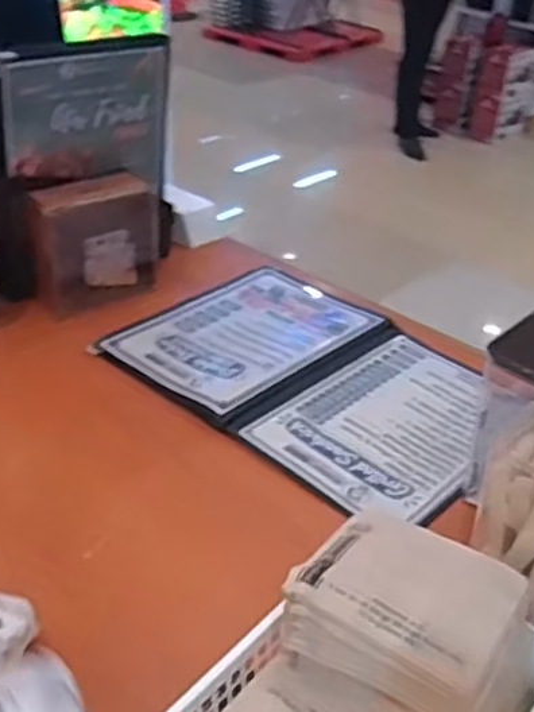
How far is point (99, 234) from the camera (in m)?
1.045
